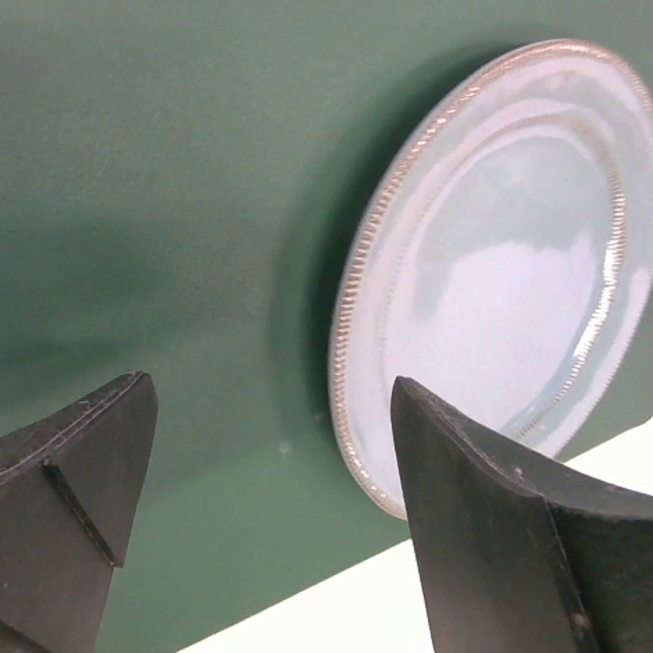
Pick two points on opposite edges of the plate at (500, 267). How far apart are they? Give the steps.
Real span: about 21.0 cm
Edges: (389, 511), (602, 49)
Span in pixels = sqrt((602 - 389)^2 + (511 - 49)^2) = 509 px
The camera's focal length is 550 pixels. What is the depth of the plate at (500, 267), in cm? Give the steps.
Distance from the camera = focal length * real span / span in pixels = 550 * 21.0 / 509 = 22.7 cm
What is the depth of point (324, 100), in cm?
18.0
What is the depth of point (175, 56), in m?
0.151
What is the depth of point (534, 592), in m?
0.063
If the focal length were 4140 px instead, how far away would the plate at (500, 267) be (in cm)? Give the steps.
Distance from the camera = focal length * real span / span in pixels = 4140 * 21.0 / 509 = 170.8 cm
